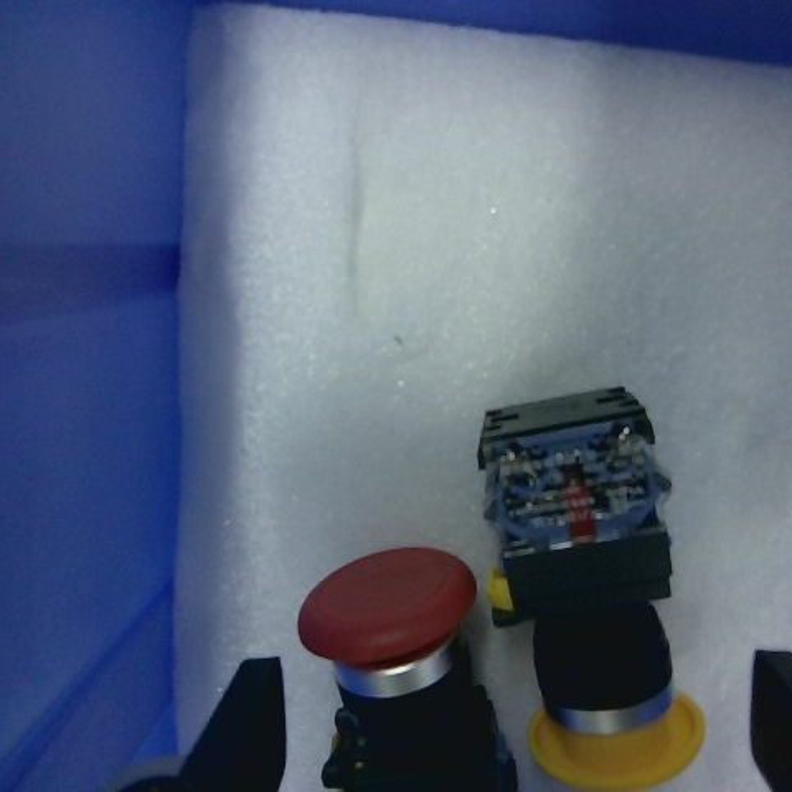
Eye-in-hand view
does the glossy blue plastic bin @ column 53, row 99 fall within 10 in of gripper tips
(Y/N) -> Y.
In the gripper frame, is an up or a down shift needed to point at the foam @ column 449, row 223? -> Up.
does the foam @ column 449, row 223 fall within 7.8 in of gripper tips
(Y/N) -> Y.
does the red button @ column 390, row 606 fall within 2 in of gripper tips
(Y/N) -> Y.
